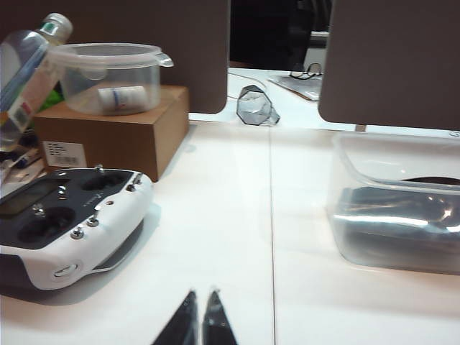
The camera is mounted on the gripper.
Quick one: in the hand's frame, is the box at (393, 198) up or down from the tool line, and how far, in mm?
down by 88 mm

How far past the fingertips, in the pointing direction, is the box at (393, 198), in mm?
approx. 191 mm

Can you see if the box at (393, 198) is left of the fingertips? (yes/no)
no

